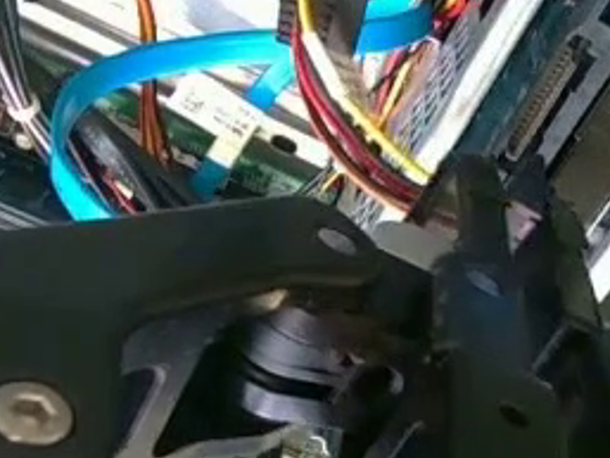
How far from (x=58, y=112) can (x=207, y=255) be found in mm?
100

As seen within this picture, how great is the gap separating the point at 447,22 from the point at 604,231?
0.07m

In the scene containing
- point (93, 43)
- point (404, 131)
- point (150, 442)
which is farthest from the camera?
point (93, 43)

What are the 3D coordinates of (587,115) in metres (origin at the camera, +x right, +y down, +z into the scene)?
(0.048, -0.019, 0.156)

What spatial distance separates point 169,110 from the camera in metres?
0.28

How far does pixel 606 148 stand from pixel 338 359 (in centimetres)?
7.6

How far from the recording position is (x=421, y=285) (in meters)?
0.12

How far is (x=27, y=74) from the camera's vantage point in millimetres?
248

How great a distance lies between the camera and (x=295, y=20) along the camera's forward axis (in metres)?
0.16

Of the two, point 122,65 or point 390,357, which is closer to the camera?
point 390,357

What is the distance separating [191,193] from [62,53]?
0.268ft

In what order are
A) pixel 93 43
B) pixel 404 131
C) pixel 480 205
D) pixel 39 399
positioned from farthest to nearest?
pixel 93 43 → pixel 404 131 → pixel 480 205 → pixel 39 399

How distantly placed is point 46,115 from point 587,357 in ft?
0.57

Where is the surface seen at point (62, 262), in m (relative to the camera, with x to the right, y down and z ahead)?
(-0.022, 0.003, 0.090)

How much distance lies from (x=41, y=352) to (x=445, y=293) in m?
0.05

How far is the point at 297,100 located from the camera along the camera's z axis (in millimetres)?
310

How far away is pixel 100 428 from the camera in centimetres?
7.4

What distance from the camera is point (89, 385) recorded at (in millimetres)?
77

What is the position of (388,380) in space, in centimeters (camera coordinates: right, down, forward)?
(1.0, 1.8, 11.0)

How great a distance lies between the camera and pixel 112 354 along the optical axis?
0.08 m

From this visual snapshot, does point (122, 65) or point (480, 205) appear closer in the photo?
point (480, 205)

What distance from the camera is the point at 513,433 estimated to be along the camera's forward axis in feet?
0.28

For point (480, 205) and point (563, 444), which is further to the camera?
point (480, 205)
